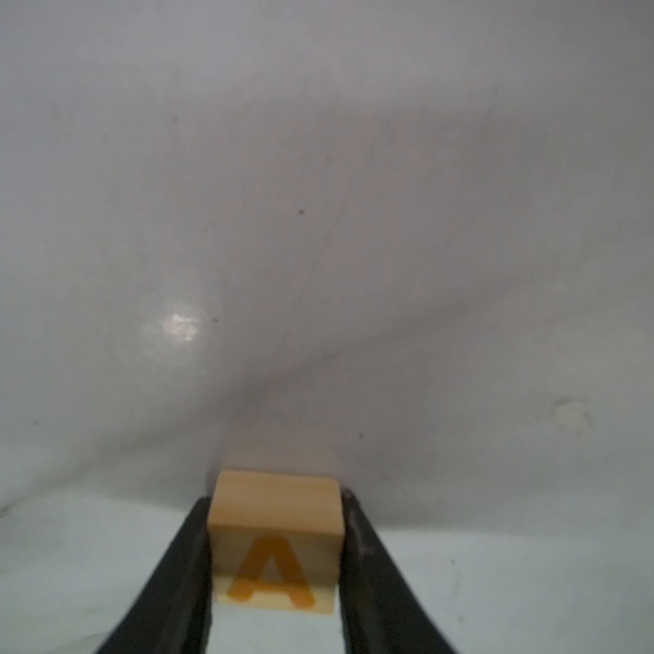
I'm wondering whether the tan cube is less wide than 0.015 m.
Nope
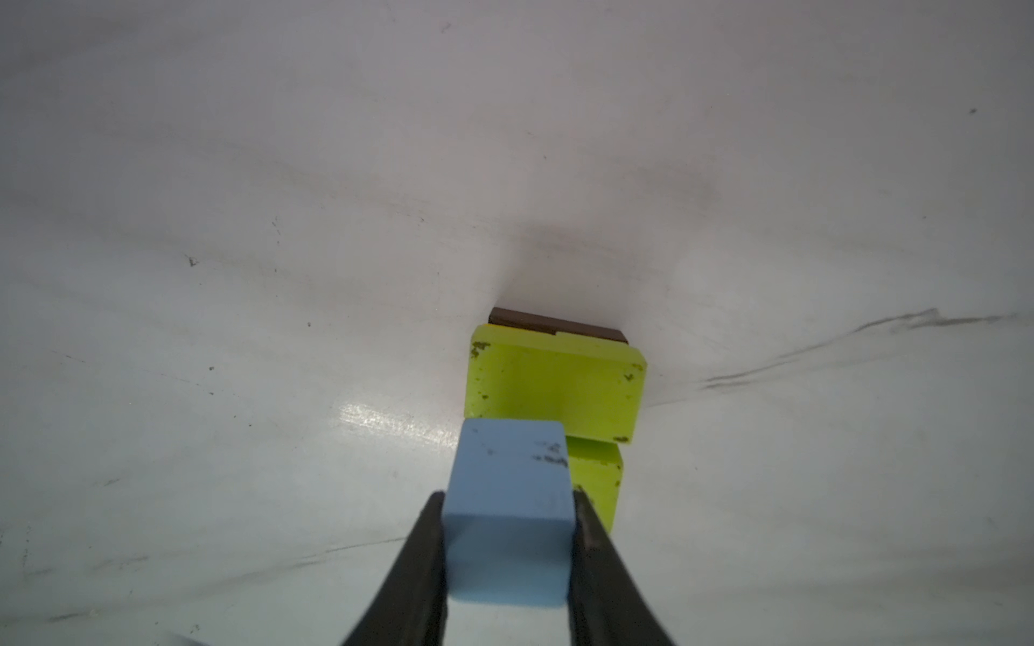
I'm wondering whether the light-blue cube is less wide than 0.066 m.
Yep
